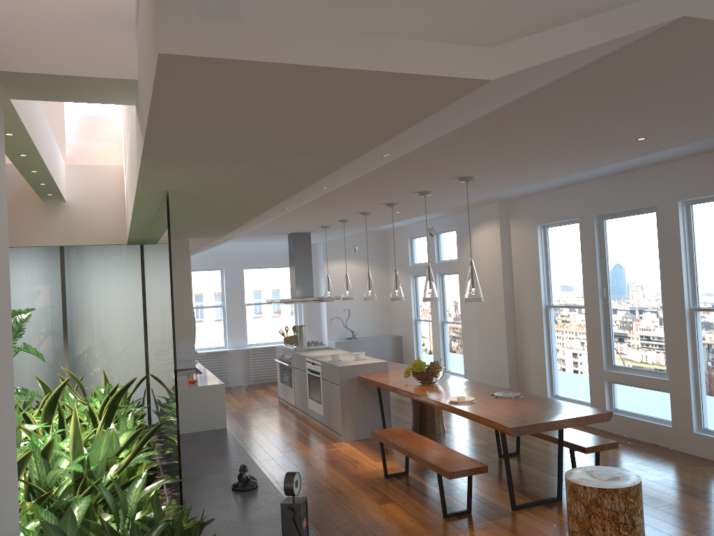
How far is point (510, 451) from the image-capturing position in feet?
20.0

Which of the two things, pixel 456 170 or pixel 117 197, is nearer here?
pixel 456 170

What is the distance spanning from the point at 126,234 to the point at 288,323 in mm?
5608

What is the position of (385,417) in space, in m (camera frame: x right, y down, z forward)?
(0.32, 1.69, 7.01)

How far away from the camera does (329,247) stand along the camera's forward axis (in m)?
11.4

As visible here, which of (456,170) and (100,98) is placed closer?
(100,98)

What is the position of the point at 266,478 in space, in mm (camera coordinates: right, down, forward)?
(-648, 1509, 4440)

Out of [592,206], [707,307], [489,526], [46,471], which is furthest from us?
[592,206]

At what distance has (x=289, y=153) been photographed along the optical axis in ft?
8.20

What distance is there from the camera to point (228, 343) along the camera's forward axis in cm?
1123

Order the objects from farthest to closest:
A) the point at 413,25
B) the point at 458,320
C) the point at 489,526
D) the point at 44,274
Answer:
the point at 458,320 > the point at 44,274 > the point at 489,526 > the point at 413,25

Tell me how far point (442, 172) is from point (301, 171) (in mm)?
1978

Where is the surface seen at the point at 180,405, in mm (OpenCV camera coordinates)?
(-1708, 1336, 5999)

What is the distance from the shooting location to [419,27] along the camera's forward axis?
178 cm

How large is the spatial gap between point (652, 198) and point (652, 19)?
4.49m

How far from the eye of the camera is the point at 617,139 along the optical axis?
3.78 m

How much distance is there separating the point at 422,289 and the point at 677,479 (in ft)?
20.1

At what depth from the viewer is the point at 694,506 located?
4454mm

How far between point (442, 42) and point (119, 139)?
18.5 ft

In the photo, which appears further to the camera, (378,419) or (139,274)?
(378,419)

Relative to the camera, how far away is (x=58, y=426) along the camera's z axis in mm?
4416

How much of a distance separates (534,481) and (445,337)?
4.94 meters

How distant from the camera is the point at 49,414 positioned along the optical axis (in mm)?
4943
